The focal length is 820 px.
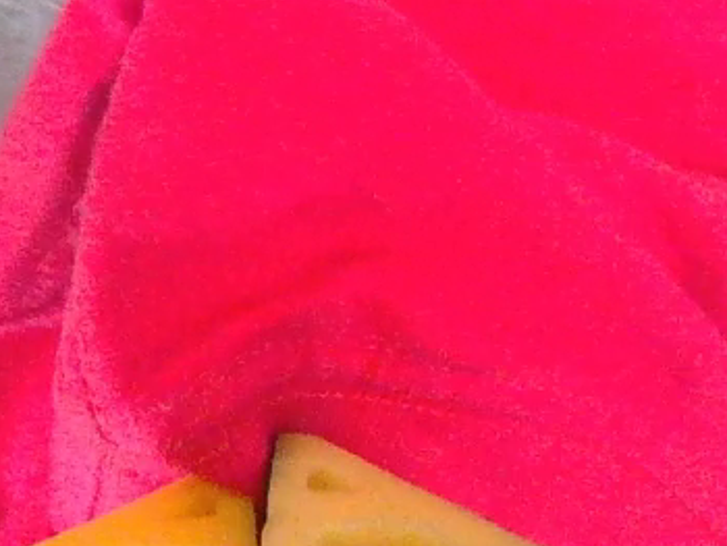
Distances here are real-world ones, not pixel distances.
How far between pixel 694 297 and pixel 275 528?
0.348ft

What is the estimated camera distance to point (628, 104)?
0.499 feet

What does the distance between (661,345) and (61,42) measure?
0.12 metres

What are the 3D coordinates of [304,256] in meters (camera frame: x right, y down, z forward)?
(-0.009, -0.003, 0.125)

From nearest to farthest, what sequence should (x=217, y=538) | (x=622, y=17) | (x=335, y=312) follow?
(x=217, y=538) → (x=335, y=312) → (x=622, y=17)

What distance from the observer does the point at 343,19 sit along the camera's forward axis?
12.9 centimetres

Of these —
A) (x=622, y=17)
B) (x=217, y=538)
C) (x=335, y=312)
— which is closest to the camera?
(x=217, y=538)

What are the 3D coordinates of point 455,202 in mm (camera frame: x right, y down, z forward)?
(15, -12, 136)

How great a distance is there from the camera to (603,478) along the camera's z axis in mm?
150

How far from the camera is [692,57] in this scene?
152 millimetres

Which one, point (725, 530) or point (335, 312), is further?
point (725, 530)

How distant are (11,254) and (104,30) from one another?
0.134 ft

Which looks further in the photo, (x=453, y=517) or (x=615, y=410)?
(x=615, y=410)

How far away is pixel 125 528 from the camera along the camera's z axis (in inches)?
2.89

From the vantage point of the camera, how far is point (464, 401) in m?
0.14

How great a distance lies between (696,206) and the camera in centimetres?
15.2

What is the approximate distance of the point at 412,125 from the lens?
13.3 cm

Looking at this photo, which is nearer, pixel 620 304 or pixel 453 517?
pixel 453 517

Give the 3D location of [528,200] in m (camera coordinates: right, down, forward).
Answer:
(0.027, -0.012, 0.141)

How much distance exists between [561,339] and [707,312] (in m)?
0.03

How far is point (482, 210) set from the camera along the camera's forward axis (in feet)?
0.45

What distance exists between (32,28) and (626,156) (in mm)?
107

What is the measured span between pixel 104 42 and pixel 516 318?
3.25 inches
